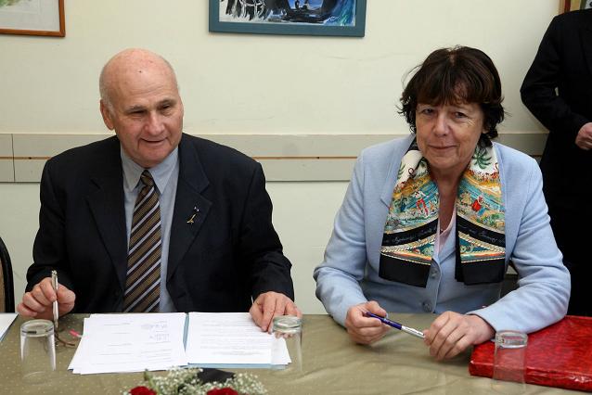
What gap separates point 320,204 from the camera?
3807 mm

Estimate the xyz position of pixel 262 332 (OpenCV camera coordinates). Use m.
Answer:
(-0.09, 0.37, 1.86)

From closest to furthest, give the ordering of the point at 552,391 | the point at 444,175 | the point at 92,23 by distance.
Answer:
the point at 552,391 < the point at 444,175 < the point at 92,23

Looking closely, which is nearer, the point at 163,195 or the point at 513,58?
the point at 163,195

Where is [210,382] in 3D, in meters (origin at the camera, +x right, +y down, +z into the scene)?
(-0.18, 0.39, 1.43)

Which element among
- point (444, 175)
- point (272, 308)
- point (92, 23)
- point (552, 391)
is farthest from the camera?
point (92, 23)

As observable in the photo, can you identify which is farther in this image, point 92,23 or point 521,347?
point 92,23

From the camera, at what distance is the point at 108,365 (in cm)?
166

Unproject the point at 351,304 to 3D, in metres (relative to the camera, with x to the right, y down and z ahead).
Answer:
(0.16, 0.31, 1.97)

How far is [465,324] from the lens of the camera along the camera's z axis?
177 centimetres

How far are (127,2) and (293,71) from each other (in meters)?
0.91

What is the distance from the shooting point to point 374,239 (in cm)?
222

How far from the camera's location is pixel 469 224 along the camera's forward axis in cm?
215

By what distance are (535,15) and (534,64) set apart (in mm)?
383

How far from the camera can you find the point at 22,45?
3.40m

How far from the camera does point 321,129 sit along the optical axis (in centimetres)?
372

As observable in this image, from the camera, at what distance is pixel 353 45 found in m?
3.66

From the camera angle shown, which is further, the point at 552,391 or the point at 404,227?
the point at 404,227

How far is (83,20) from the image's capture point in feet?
11.3

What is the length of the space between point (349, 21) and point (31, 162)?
1.80 m

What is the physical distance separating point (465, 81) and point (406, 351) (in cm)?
85

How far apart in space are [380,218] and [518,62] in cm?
206

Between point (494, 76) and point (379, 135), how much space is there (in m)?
1.64
